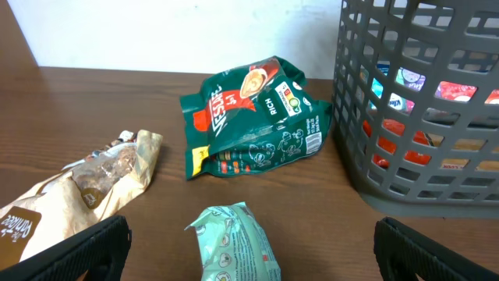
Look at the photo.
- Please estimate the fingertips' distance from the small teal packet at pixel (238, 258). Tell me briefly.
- approx 12.2 cm
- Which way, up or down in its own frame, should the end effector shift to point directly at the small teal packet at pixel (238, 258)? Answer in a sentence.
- Move the gripper down.
